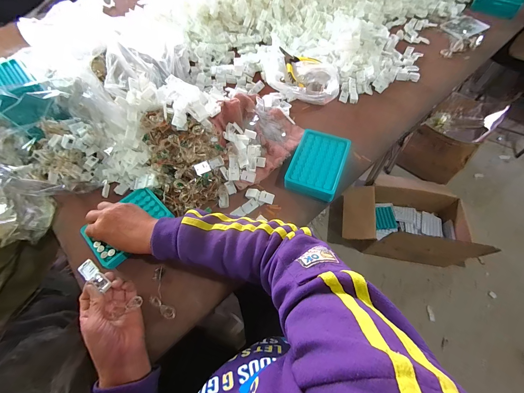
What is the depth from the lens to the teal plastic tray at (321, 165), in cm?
49.1
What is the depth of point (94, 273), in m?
0.341
